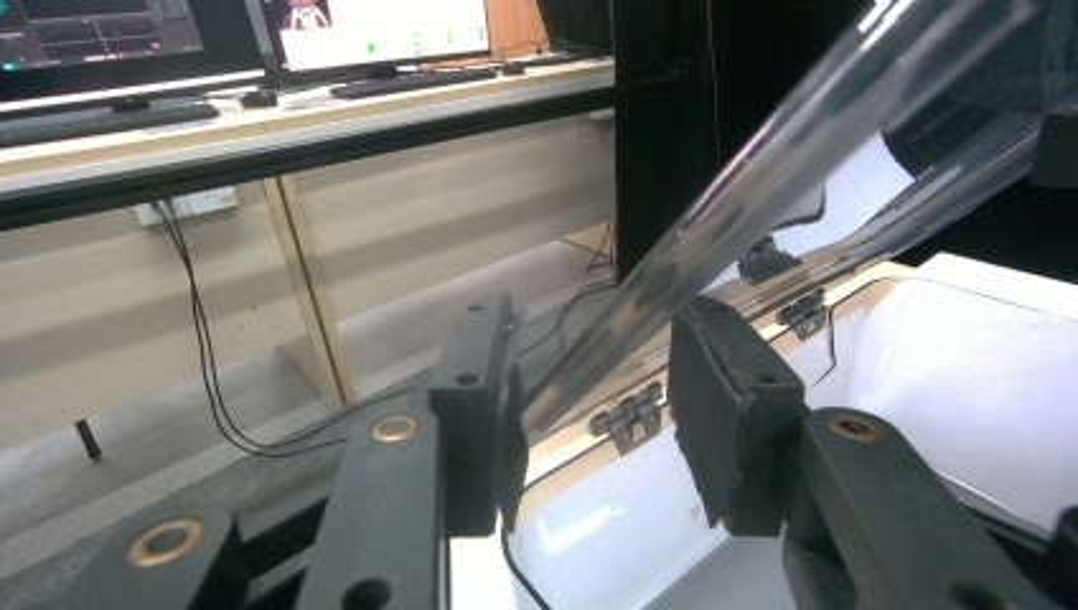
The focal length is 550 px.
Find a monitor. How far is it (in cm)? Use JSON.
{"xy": [334, 36], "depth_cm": 140.5}
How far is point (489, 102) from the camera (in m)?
1.037
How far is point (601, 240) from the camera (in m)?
2.038
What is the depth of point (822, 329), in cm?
23.6
